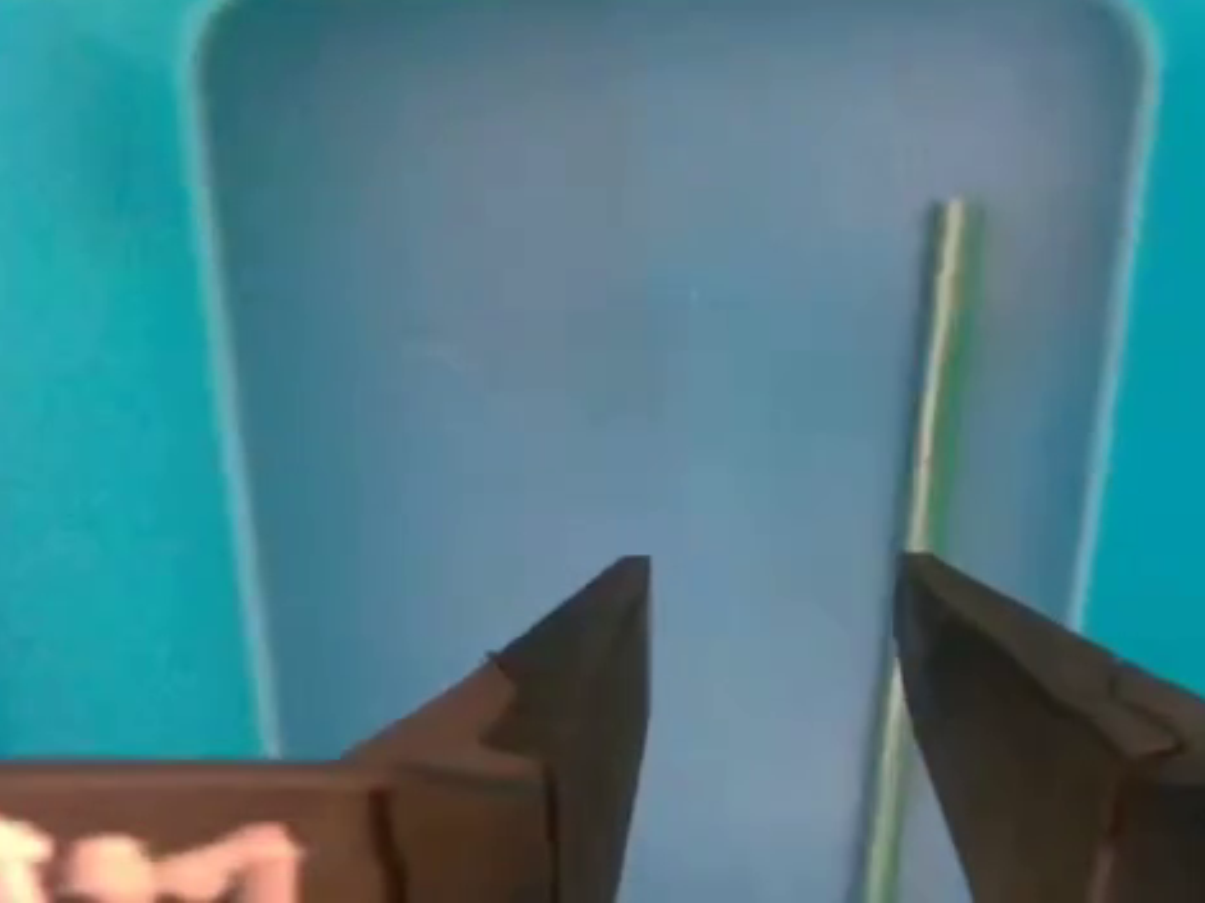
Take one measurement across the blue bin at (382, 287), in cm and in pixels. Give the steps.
True size ≈ 16.3 cm
Opposite edges: (237, 445), (1097, 441)
Size in the image = √((1097 - 237)² + (445 - 441)²) = 860 px
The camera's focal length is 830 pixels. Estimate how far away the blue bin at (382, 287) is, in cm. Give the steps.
Depth = focal length · true size / size in the image = 830 · 16.3 / 860 = 15.7 cm
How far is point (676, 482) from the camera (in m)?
0.16
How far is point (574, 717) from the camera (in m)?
0.06
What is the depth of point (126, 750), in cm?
14.7
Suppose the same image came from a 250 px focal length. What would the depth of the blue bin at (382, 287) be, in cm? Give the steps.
Depth = focal length · true size / size in the image = 250 · 16.3 / 860 = 4.7 cm
